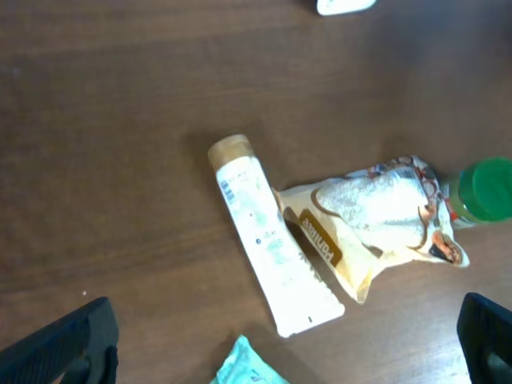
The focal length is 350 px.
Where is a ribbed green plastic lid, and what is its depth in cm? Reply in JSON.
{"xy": [494, 191], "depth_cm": 35.2}
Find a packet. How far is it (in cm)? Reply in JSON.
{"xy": [370, 214], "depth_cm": 38.5}
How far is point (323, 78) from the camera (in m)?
0.45
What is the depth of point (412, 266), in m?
0.41
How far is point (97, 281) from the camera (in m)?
0.35
